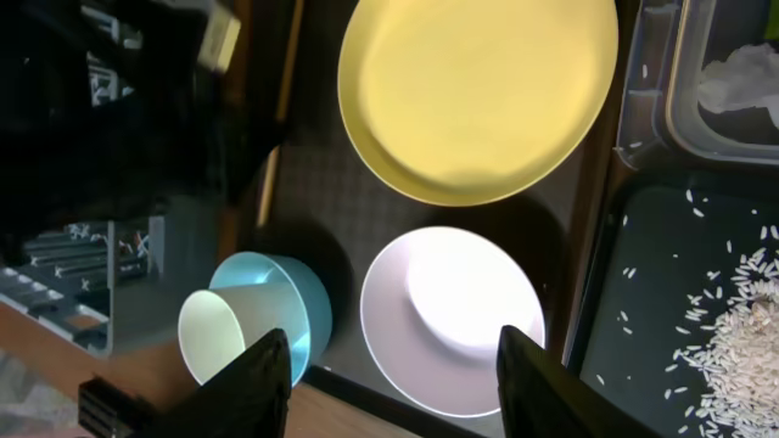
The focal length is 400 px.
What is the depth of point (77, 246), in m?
0.482
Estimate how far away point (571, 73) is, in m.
0.238
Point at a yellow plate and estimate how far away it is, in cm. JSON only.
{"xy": [475, 77], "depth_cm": 26.9}
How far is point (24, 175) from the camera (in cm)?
18.4
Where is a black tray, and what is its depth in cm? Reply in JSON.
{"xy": [663, 231], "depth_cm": 22.4}
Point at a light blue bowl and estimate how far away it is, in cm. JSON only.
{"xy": [250, 268], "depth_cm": 33.8}
